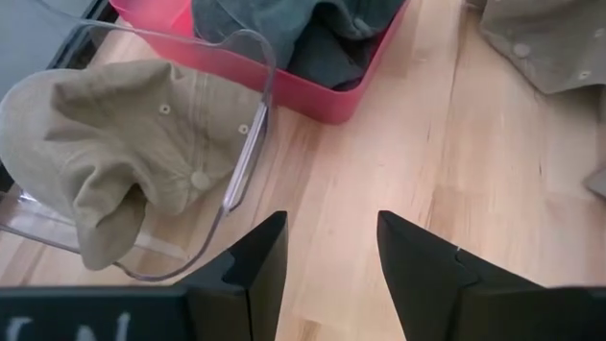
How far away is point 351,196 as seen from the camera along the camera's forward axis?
0.280m

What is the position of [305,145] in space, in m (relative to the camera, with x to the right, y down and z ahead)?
(0.003, -0.024, 0.300)

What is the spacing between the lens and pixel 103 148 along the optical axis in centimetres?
18.1

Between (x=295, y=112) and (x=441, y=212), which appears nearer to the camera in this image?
(x=441, y=212)

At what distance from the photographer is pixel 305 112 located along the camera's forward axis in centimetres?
30.4

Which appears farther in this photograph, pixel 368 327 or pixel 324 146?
pixel 324 146

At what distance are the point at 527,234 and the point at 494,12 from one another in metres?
0.215

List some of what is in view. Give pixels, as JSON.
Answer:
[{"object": "tan hat", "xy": [122, 152]}, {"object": "clear bin", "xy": [256, 112]}]

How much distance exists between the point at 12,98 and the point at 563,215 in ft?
1.430

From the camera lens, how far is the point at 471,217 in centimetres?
26.7

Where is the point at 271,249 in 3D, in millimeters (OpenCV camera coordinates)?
(-8, 19, 77)

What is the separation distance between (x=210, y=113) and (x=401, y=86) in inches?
7.64

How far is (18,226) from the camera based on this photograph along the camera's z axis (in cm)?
28.7

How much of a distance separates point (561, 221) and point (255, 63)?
0.965 ft

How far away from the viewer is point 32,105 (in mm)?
202

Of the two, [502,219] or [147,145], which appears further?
[502,219]

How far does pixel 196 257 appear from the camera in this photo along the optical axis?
0.884 ft

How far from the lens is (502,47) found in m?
0.315
